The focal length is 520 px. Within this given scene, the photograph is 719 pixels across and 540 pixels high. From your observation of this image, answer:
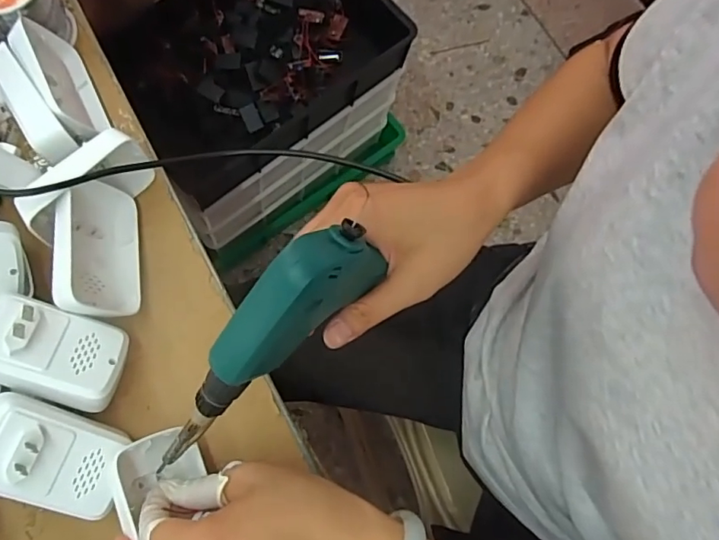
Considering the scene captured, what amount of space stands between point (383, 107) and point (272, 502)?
94.5 cm

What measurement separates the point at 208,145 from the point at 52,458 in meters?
0.701

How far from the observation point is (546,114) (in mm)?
382

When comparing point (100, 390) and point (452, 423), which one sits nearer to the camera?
point (100, 390)

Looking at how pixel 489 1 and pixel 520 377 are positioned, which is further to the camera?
pixel 489 1

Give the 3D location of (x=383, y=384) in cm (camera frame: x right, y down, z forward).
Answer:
(2.3, 12.6, 56.8)

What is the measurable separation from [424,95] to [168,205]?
1.038 m

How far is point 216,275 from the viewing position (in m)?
0.377

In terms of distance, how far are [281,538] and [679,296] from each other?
0.222m

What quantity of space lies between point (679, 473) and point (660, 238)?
10.5 cm

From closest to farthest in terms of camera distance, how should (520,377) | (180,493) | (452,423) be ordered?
(180,493) → (520,377) → (452,423)

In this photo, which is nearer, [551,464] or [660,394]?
[660,394]

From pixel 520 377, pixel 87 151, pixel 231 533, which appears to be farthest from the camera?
pixel 520 377

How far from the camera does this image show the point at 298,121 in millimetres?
909

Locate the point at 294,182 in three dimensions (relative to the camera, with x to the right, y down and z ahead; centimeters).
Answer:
(-13.9, -17.6, 106.2)

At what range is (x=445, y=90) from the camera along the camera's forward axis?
1329mm

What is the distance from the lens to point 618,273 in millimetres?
272

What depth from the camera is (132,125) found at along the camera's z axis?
15.84 inches

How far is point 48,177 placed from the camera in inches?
12.86

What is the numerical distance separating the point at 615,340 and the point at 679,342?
2.4 centimetres

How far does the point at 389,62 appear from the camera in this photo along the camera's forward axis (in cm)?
95.1

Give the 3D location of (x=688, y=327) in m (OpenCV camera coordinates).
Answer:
(0.144, 0.027, 0.256)

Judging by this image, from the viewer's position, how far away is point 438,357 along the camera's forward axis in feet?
1.804
